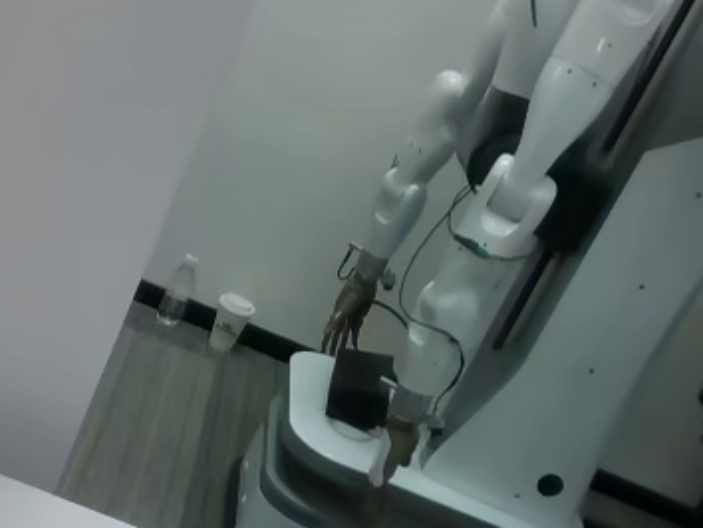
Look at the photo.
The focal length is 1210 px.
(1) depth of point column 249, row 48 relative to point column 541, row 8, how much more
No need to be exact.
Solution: roughly 0.8m
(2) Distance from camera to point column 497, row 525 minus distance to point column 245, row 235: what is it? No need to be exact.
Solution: roughly -0.8m
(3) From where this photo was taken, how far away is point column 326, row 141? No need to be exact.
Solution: roughly 2.8m
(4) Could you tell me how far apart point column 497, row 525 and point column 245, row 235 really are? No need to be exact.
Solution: roughly 1.1m
